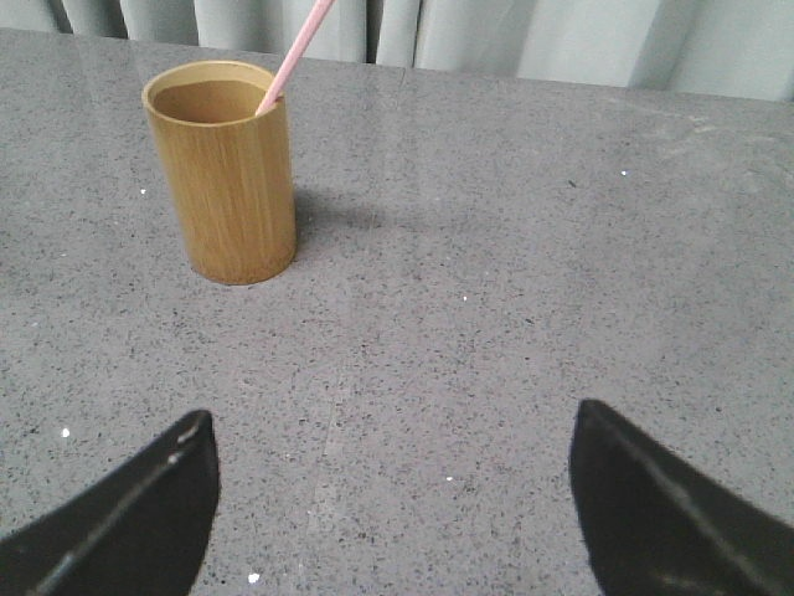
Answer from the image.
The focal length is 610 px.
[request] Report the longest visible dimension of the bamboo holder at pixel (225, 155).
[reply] 0.147 metres
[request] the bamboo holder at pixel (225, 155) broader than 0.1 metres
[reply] no
